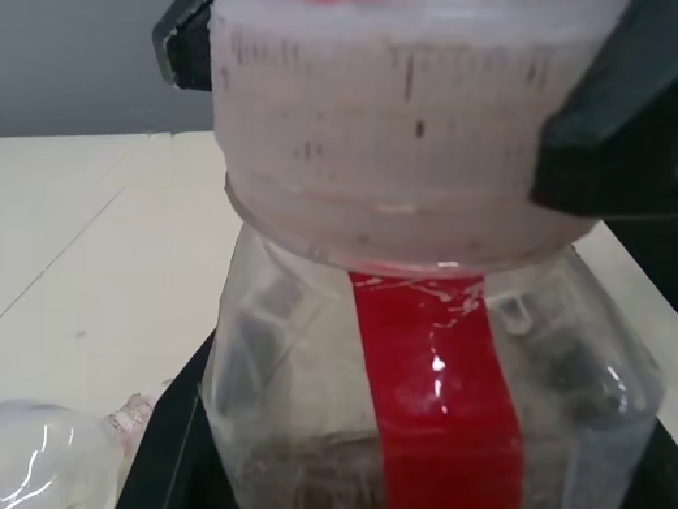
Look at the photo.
In this image, which is closer: the point at x=115, y=165 or the point at x=250, y=504?
the point at x=250, y=504

What's the depth to the point at x=77, y=361? Roughly is fine.
roughly 11 in

Estimate how far the point at x=625, y=165 lies from the point at x=103, y=164 in the physical scene. Roughly is fine.
roughly 21 in

The point at x=12, y=337 closer than the point at x=103, y=164?
yes

If I'm looking through this camera, how far away is the point at x=625, y=165? Roughly is fine.
roughly 2 in

